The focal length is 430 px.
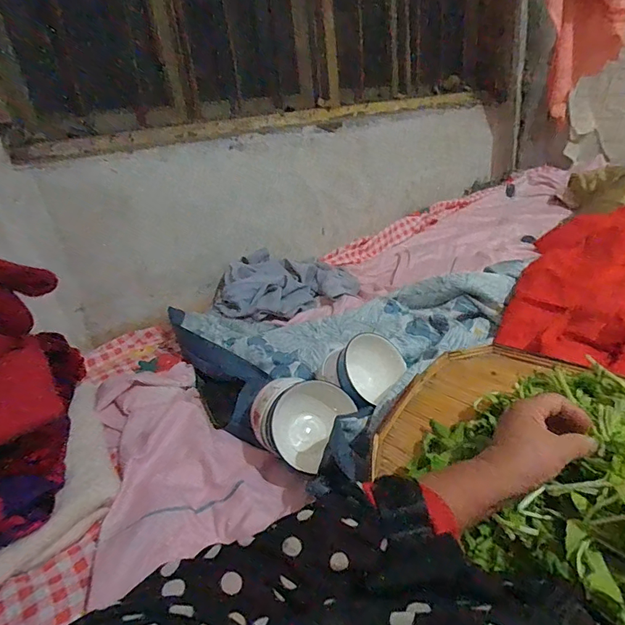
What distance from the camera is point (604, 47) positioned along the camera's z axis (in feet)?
4.174

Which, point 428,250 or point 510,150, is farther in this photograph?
point 510,150

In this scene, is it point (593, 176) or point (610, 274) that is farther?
point (593, 176)

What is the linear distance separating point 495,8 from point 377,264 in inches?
43.40

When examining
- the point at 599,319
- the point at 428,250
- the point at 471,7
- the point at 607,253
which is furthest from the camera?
the point at 471,7

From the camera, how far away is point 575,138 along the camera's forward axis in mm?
1551

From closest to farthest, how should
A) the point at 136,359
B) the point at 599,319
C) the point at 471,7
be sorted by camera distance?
the point at 599,319, the point at 136,359, the point at 471,7

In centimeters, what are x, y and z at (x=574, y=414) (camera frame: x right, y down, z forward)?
(24.1, 9.4, 39.0)

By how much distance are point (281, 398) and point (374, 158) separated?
3.084 feet

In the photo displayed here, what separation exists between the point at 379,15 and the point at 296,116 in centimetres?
49.3

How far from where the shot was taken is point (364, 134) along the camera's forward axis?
4.249ft

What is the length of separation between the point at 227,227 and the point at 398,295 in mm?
474

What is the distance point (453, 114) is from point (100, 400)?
1.427 metres

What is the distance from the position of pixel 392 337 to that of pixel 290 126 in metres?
0.701

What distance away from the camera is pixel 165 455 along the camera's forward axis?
0.675 meters

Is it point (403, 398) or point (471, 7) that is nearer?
point (403, 398)

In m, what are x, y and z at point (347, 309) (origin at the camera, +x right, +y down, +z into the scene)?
(0.083, -0.007, 1.030)

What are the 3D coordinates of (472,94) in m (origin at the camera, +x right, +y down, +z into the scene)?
(0.608, -0.830, 1.611)

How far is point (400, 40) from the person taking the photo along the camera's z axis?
1.427 metres

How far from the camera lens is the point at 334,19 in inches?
48.81

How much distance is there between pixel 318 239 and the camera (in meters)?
1.287

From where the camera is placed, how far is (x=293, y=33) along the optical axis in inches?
46.27

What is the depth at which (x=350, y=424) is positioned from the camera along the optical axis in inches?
23.64
